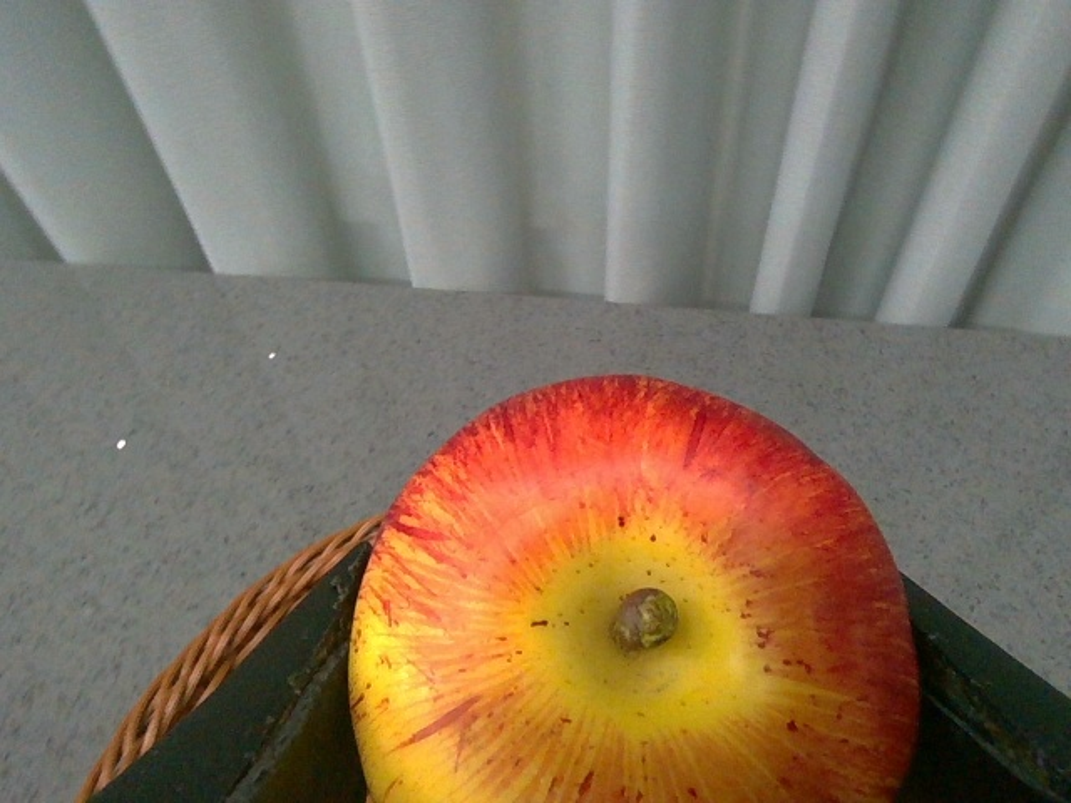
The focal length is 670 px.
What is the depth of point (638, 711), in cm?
6.5
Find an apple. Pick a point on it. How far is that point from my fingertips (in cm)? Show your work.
Where the fingertips would meet: at (593, 551), depth ≈ 10.2 cm
Apple: at (630, 598), depth ≈ 7.0 cm
Ahead = object depth − fingertip depth = 7.0 − 10.2 = -3.2 cm
Right of the fingertips ≈ 0.1 cm
Down from the fingertips ≈ -0.2 cm
Distance = √(ahead² + right² + down²) = √((-3.2)² + 0.1² + (-0.2)²) = 3.2 cm
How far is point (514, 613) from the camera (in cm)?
6.9
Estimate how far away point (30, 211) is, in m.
0.51
